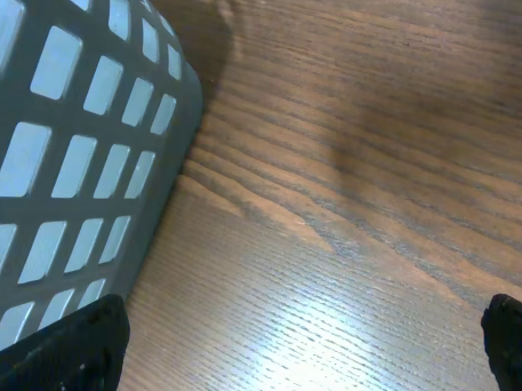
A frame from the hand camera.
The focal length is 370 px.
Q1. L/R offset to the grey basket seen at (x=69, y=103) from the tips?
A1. Close to 7.8 cm left.

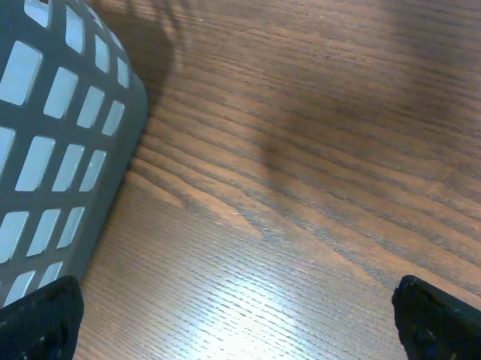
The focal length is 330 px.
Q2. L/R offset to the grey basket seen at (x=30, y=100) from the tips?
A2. Close to 7.7 cm left.

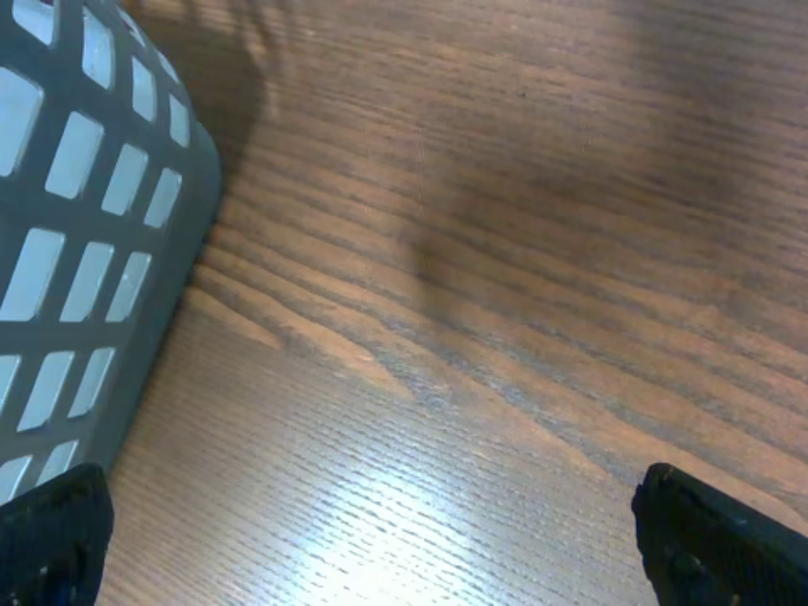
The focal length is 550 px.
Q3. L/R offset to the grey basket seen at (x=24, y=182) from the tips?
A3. Close to 7.8 cm left.

